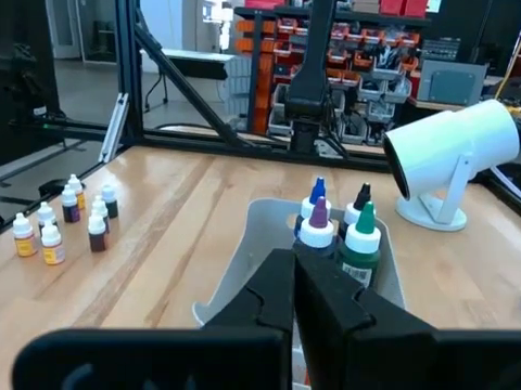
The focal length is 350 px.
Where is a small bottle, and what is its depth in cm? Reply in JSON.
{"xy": [23, 232], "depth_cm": 37.1}
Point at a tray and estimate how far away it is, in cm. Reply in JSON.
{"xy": [267, 236], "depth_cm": 37.1}
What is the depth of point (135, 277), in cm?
36.5
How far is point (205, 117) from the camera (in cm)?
70.7
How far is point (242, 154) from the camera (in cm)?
72.5
